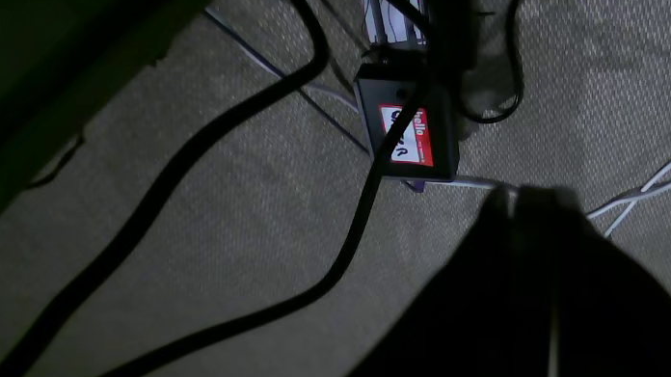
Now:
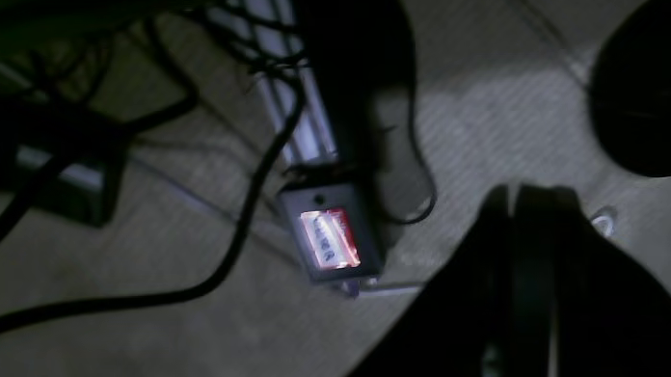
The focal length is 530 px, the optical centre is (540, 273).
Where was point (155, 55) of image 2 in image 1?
out of view
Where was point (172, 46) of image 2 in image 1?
out of view
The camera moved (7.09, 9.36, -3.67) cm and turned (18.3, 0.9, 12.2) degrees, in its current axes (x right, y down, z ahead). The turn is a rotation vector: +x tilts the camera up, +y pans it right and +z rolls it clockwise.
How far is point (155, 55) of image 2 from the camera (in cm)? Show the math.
Match in image 1: out of view, so can't triangulate
Estimated depth ≈ 46.4 cm
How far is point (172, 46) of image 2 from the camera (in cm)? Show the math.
Match in image 1: out of view, so can't triangulate
Estimated depth ≈ 46.2 cm
